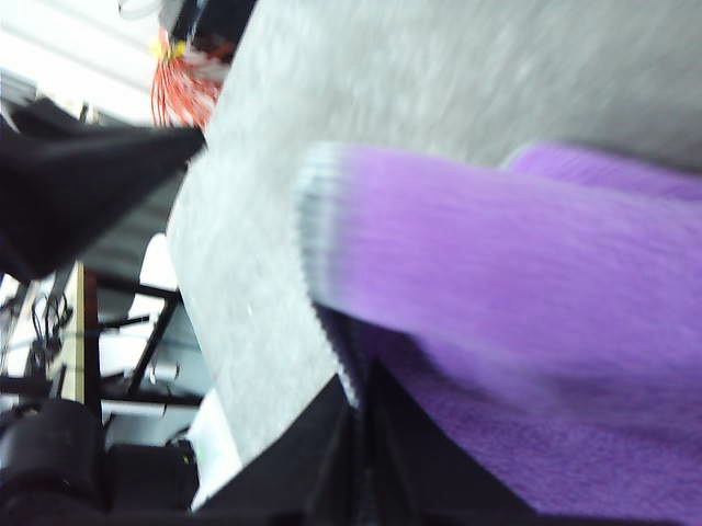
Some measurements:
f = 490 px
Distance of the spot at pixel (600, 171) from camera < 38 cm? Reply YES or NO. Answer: YES
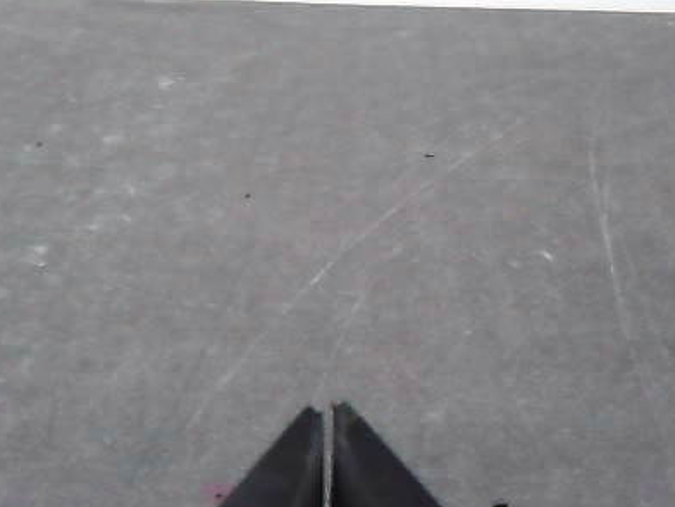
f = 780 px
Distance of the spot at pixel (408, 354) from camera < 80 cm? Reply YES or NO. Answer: YES
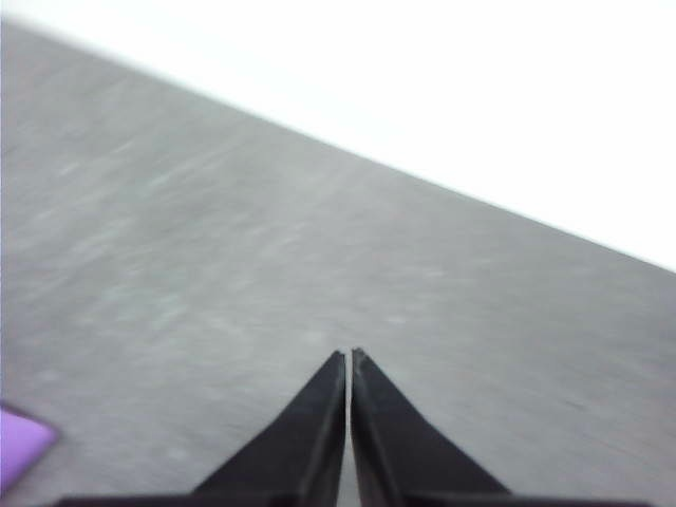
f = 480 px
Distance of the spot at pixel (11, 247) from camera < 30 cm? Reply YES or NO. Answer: NO
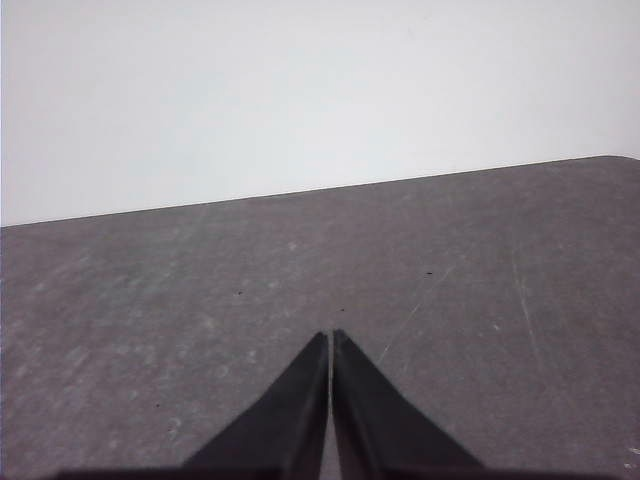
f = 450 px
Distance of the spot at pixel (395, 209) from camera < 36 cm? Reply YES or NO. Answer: NO
